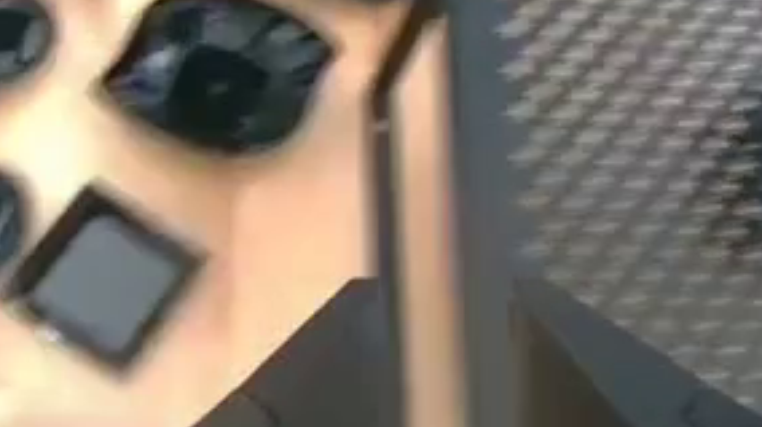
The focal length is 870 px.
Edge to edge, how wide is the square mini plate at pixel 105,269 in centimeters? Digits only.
6.1

